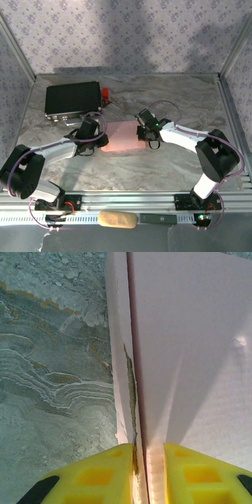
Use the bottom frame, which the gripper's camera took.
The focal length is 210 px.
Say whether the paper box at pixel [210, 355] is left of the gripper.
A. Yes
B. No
B
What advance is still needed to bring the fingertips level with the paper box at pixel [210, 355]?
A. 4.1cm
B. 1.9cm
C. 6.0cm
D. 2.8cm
A
